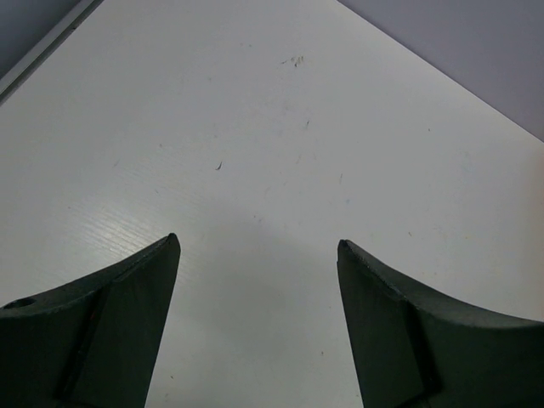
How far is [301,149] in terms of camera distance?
17.37 inches

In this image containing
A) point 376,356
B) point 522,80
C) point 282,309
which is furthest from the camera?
point 522,80

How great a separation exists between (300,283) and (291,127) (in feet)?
0.670

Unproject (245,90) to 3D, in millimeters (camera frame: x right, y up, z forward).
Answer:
(-34, 153, 440)

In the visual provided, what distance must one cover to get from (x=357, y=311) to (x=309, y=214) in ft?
0.992

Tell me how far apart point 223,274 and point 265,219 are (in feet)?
0.268

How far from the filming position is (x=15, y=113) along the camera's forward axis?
1.100ft

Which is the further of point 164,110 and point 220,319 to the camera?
point 164,110

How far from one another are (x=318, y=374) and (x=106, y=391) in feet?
1.045

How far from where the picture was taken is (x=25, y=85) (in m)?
0.347

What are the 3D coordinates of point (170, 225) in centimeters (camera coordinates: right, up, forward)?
(-10.7, -2.1, 35.4)

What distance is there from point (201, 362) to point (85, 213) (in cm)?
18.7

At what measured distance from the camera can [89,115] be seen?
0.360 metres

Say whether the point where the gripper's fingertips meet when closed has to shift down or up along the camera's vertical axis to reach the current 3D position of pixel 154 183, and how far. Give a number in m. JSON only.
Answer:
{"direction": "up", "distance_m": 0.043}

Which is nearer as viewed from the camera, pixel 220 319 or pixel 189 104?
pixel 220 319

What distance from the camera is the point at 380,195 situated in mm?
464

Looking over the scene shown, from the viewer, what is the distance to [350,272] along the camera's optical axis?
0.125 metres

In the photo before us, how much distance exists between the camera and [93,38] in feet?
1.275

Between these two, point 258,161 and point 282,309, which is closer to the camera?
point 282,309

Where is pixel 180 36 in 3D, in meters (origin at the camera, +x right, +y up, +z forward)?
(-0.118, 0.222, 0.431)

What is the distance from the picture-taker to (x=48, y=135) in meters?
0.339

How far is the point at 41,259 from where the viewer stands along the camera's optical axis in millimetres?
305

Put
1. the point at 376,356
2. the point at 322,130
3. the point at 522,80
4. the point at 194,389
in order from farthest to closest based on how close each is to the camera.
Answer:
the point at 522,80 → the point at 322,130 → the point at 194,389 → the point at 376,356

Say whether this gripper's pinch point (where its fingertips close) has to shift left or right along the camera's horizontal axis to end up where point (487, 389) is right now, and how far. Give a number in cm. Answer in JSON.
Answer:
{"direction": "right", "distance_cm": 4.0}

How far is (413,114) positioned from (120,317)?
21.76 inches

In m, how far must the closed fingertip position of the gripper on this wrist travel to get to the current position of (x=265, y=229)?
0.241

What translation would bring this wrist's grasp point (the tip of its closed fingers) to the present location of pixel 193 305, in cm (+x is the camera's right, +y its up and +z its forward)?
(-7.3, -8.3, 18.8)
